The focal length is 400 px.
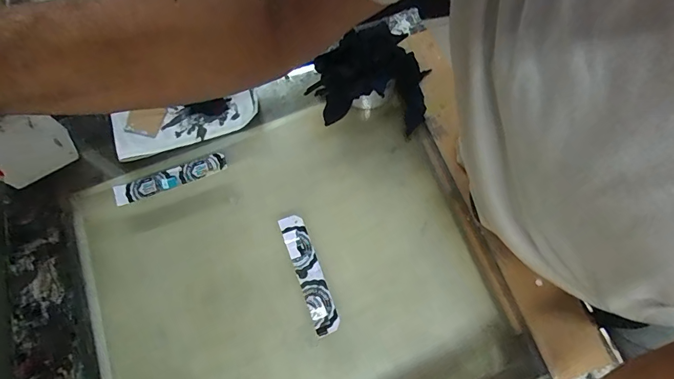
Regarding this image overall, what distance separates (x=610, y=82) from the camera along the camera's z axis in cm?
20.3

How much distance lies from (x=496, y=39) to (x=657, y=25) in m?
0.10

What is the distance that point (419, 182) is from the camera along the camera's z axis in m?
0.58

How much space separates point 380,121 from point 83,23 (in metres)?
0.44

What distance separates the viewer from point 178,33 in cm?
24.4

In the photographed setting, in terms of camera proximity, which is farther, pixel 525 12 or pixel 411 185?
pixel 411 185

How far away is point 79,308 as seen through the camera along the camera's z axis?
0.50 meters

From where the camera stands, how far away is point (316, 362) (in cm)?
50.6

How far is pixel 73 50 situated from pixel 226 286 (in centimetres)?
40.4

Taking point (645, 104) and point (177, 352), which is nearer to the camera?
point (645, 104)

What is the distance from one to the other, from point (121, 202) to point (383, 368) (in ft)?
1.35

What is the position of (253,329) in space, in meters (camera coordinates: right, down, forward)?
(-0.108, 0.182, 0.520)

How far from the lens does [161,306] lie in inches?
20.85

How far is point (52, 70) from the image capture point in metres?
0.19

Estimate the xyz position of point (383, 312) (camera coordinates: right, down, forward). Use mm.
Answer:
(62, 163, 532)

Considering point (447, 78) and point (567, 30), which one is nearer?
point (567, 30)

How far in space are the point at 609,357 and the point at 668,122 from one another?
0.40m

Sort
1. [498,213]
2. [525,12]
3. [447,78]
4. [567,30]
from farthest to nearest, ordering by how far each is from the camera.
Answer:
[447,78], [498,213], [525,12], [567,30]

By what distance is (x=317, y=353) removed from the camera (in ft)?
1.67

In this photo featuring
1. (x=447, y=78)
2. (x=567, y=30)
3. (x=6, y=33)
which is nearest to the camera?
(x=6, y=33)

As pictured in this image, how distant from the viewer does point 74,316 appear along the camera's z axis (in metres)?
0.49

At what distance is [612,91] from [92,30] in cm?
26.9

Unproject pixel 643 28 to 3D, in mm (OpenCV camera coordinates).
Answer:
(138, -72, 180)
